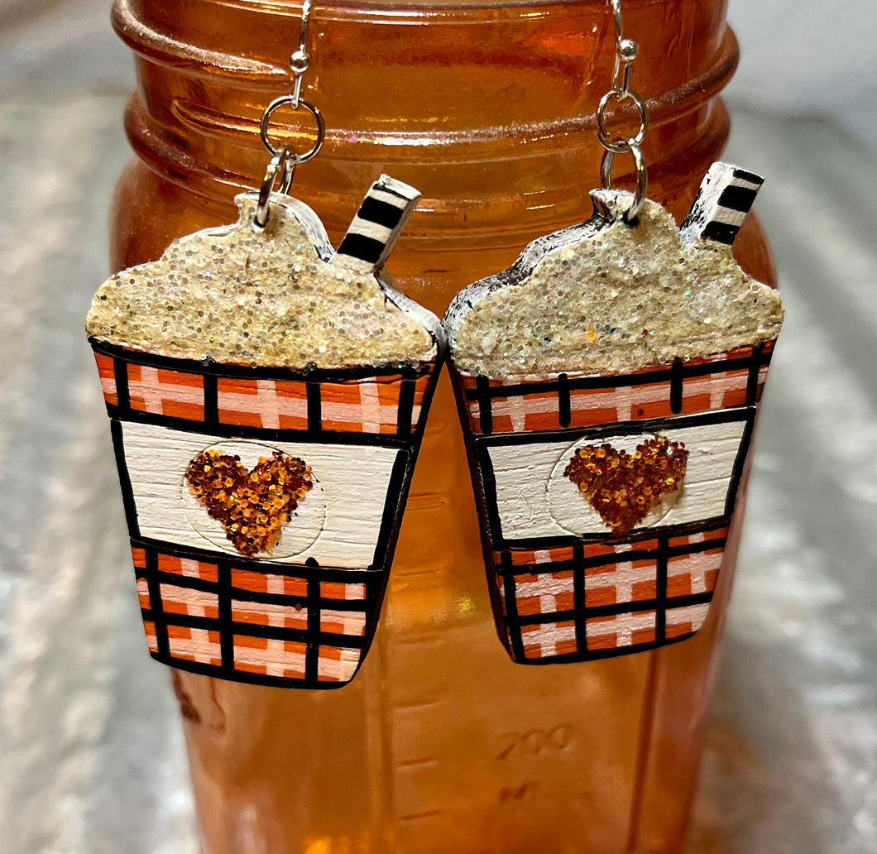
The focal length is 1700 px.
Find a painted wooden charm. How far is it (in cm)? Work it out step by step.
Location: (265, 436)
Endpoints: (251, 681), (283, 197)
Size in pixels = sqrt((283 - 251)^2 + (681 - 197)^2) = 485 px
Physical size: about 5.1 cm
Distance from the camera = focal length * physical size / size in pixels = 1700 * 5.1 / 485 = 17.9 cm
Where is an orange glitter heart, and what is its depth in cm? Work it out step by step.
Location: (249, 496)
Endpoints: (186, 479), (295, 506)
Size in pixels = sqrt((295 - 186)^2 + (506 - 479)^2) = 112 px
Physical size: about 1.2 cm
Distance from the camera = focal length * physical size / size in pixels = 1700 * 1.2 / 112 = 18.2 cm
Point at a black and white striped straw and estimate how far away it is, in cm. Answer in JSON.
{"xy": [376, 225], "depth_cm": 16.7}
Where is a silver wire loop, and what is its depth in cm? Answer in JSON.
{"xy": [271, 178], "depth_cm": 16.7}
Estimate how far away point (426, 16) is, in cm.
17.4
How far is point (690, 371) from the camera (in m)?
0.179
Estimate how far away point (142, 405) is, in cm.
17.9
